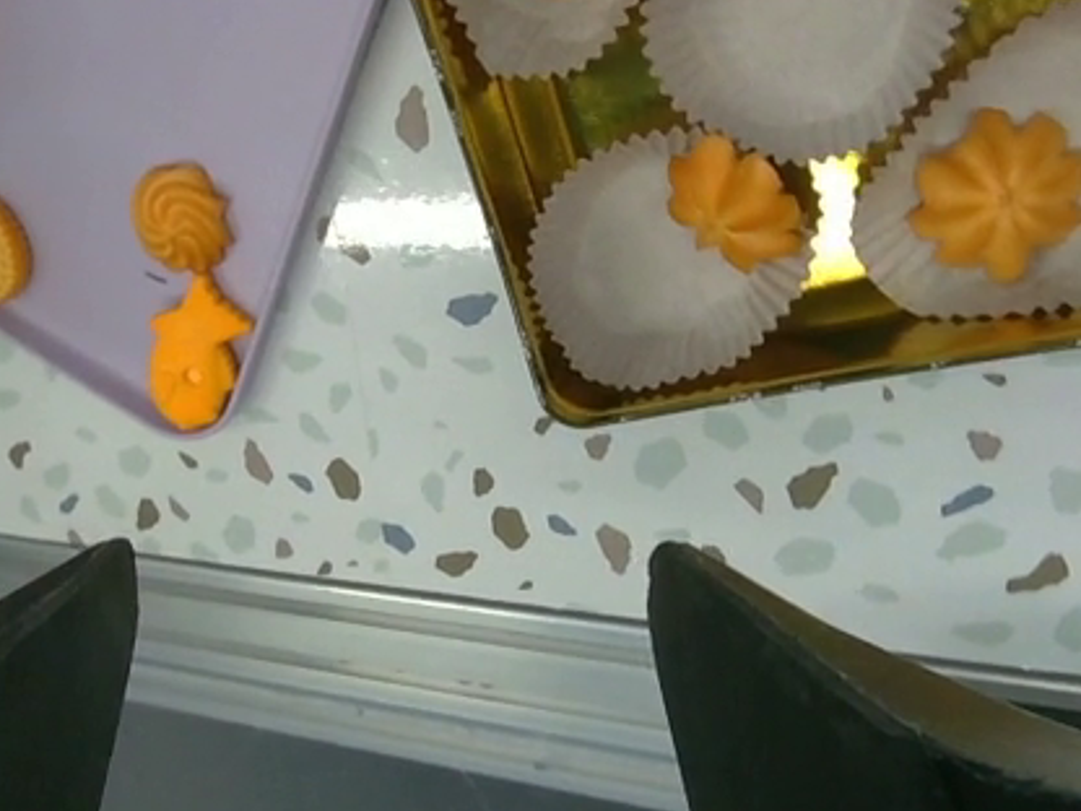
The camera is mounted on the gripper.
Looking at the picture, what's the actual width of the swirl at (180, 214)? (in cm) Roughly 3.5 cm
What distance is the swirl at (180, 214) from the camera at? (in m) Roughly 0.372 m
